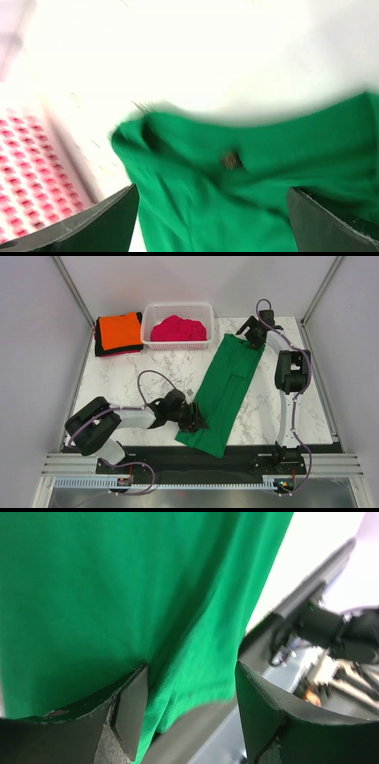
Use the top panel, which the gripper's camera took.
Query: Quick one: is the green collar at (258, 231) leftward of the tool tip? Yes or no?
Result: no
